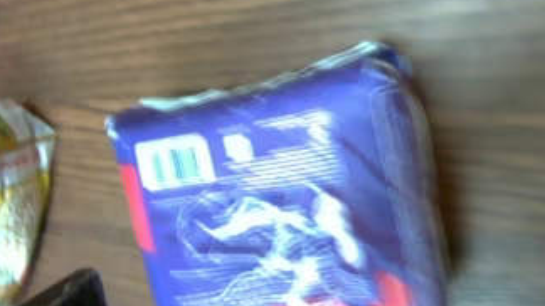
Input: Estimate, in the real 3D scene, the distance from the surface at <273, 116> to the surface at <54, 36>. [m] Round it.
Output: about 0.17 m
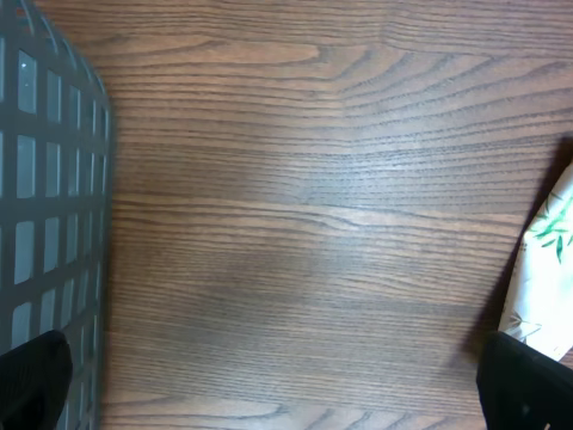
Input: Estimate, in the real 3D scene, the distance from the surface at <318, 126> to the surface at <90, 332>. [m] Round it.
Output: about 0.23 m
